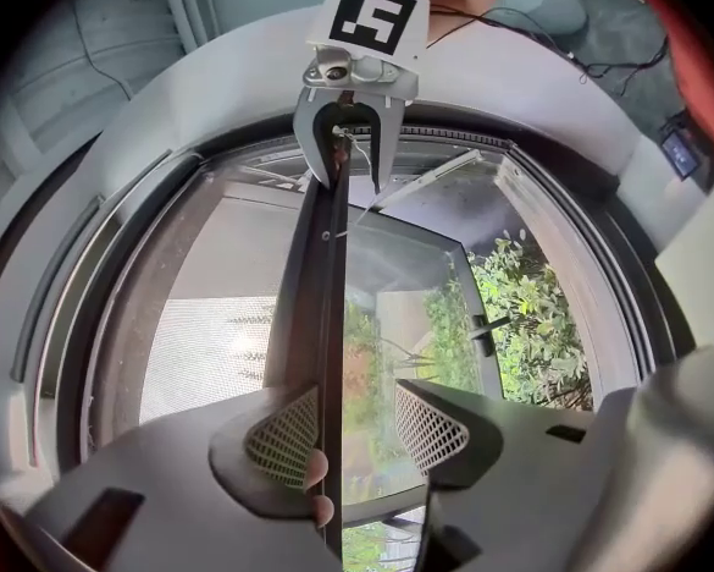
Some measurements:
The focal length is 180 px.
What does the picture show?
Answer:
A wide-angle view past gripper jaws shows a window with a dark upright frame bar, an open glass pane and green leaves outside, with a black-and-white marker on a device at the top.
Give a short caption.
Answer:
Gripper at a window
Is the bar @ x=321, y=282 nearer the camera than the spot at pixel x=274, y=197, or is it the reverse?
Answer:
The bar @ x=321, y=282.
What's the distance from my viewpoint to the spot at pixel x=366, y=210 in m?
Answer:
0.489 metres.
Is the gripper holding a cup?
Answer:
No, there's no cup.
